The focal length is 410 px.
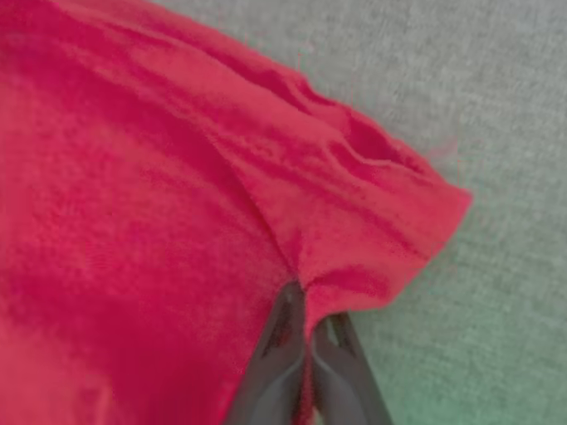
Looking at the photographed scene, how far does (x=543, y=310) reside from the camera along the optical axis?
10.7cm

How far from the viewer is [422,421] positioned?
10.5cm

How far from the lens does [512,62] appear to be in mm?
114

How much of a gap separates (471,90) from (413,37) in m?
0.022

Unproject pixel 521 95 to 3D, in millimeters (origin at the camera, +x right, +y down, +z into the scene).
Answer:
(67, -33, 113)

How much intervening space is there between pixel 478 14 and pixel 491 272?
0.073 m

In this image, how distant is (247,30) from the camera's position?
4.63 inches

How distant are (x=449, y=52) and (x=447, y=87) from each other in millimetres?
10

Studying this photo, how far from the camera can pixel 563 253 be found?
108mm

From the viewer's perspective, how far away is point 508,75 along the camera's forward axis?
0.114 metres

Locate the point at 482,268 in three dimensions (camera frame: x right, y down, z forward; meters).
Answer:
(0.053, 0.015, 0.108)

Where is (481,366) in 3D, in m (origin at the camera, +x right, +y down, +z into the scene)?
(0.052, 0.041, 0.106)

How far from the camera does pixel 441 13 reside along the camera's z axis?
11.7 centimetres

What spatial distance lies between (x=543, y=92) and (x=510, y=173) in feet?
0.084

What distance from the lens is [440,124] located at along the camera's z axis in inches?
4.45

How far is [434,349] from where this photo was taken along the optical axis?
0.349 ft
